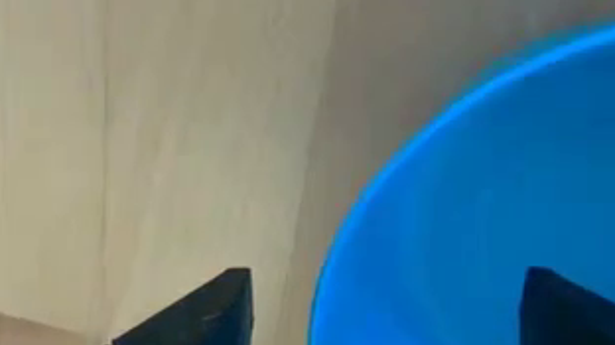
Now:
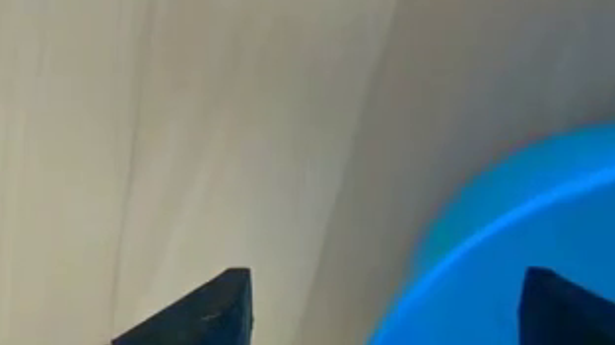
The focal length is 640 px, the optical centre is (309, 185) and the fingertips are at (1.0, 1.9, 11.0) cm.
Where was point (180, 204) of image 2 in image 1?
[158, 146]
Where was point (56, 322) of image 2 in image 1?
[52, 274]
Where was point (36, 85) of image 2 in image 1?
[5, 35]
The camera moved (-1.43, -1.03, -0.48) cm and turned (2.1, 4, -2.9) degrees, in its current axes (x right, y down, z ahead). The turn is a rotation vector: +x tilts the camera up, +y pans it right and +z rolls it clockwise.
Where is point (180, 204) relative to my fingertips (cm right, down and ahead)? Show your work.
Same point in image 1: (158, 146)
Lens distortion: small
With the camera's turn undone = (158, 146) rotated by (-2.1, -4, 2.9) degrees = (112, 160)
Disparity in x = 112 - 180 = -68 px
Pixels from centre = 112 - 309 = -197 px
Depth = (focal length · move right - pixels from centre · move ahead) / disparity = (640 · (-1.43) - (-197) · (-0.48)) / (-68) = (-915.2 - 94.56) / (-68) = -1009.76 / (-68) = 14.8 cm
Right of the camera = (x - centre x) · depth / focal length = (180 - 309) · 14.8 / 640 = -3.0 cm
Down from the camera = (y - centre y) · depth / focal length = (204 - 185) · 14.8 / 640 = 0.4 cm
Offset = (right, down, depth) - fingertips = (-3.0, 0.4, 14.8) - (1.0, 1.9, 11.0) = (-4.0, -1.5, 3.8) cm
If I closed now, would that point be between the fingertips? no
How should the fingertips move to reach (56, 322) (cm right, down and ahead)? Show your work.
Same point in image 1: (52, 274)
Lens distortion: small
With the camera's turn undone = (52, 274) rotated by (-2.1, -4, 2.9) degrees = (-8, 286)
Disparity in x = -8 - 56 = -64 px
Pixels from centre = -8 - 309 = -317 px
Depth = (focal length · move right - pixels from centre · move ahead) / disparity = (640 · (-1.43) - (-317) · (-0.48)) / (-64) = (-915.2 - 152.16) / (-64) = -1067.36 / (-64) = 16.7 cm
Right of the camera = (x - centre x) · depth / focal length = (56 - 309) · 16.7 / 640 = -6.6 cm
Down from the camera = (y - centre y) · depth / focal length = (322 - 185) · 16.7 / 640 = 3.6 cm
Offset = (right, down, depth) - fingertips = (-6.6, 3.6, 16.7) - (1.0, 1.9, 11.0) = (-7.6, 1.7, 5.7) cm
If I closed now, would that point be between the fingertips? no
